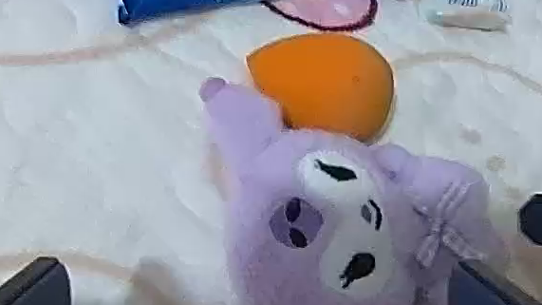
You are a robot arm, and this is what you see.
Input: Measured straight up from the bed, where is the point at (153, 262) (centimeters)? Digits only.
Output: 0.0
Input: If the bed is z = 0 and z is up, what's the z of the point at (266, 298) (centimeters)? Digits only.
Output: 2.5
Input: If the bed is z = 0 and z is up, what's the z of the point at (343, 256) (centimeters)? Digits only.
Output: 3.3
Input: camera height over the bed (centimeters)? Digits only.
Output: 21.4
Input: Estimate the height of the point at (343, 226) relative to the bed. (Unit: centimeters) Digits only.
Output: 3.3
